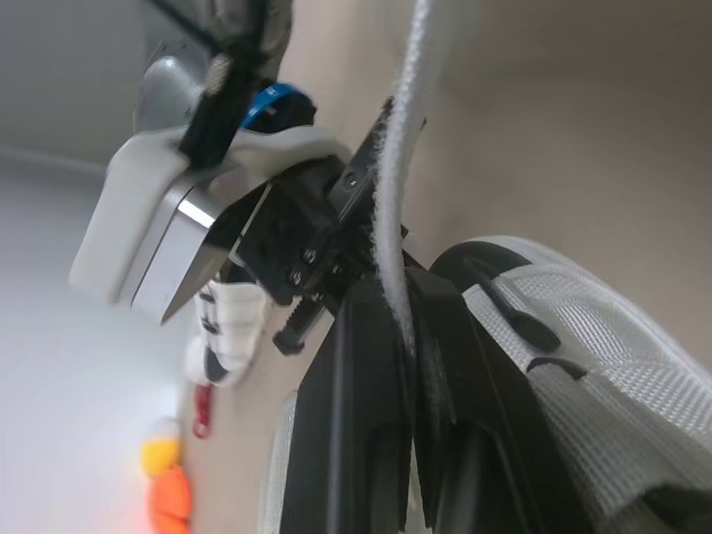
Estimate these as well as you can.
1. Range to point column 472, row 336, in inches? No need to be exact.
About 3 in.
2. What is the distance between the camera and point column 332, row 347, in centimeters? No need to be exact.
Its depth is about 7 cm.
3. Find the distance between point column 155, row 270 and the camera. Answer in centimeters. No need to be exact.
12 cm, roughly.
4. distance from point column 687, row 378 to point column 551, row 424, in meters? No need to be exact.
The distance is about 0.09 m.
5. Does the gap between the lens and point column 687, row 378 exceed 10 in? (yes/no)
no
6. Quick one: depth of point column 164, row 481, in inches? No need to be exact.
The camera is 27 in from point column 164, row 481.
